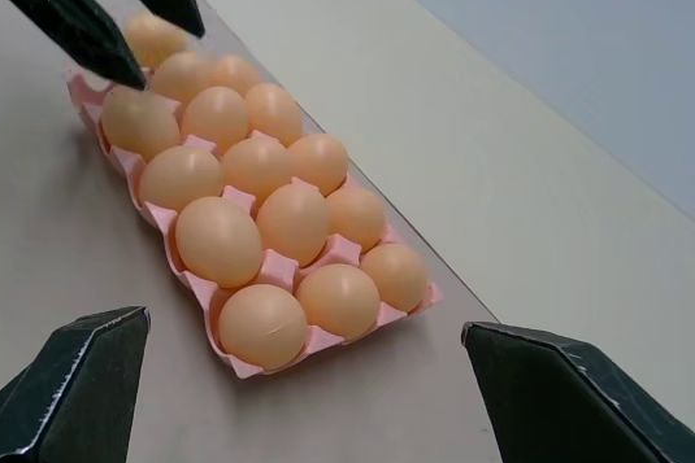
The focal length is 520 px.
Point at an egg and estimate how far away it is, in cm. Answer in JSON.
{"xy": [263, 326], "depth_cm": 22.1}
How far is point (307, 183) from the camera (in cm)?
31.0
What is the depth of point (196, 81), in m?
0.332
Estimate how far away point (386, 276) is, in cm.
26.8
